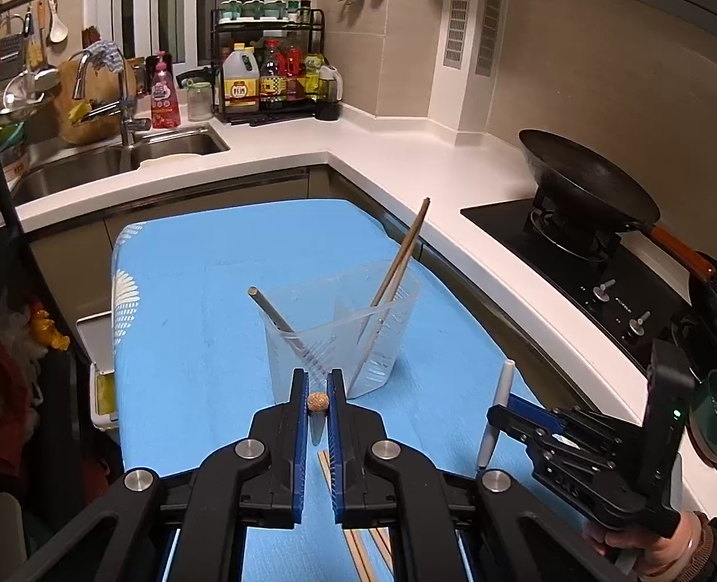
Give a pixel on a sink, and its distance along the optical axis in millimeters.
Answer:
[114,162], 925 millimeters

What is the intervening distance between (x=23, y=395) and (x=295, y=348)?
676 millimetres

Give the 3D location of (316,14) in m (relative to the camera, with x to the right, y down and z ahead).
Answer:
(-0.123, -1.027, 1.030)

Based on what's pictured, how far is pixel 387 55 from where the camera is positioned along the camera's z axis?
90.0cm

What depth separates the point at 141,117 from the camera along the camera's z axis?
3.126 ft

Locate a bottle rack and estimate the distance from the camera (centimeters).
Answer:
(271,69), 102.1 centimeters

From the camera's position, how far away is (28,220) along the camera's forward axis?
538 millimetres

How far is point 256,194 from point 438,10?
83.0 centimetres

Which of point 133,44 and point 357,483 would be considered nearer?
point 357,483

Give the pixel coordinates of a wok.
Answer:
[585,185]

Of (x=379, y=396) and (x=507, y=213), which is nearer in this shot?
(x=379, y=396)

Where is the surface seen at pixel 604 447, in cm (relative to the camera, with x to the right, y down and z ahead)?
(19.5, 11.9, 21.0)

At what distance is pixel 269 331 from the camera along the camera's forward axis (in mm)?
293

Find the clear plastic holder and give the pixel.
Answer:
(347, 342)

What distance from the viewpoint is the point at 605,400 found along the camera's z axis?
1.284ft

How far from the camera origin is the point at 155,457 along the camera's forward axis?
0.308m

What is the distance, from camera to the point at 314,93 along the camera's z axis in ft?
3.751

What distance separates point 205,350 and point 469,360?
35.7 centimetres

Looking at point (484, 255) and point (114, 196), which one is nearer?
point (484, 255)

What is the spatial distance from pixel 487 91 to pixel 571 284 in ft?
2.536

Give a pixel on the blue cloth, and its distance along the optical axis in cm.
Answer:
(201, 319), 46.6 cm

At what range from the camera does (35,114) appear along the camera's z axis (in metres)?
0.675
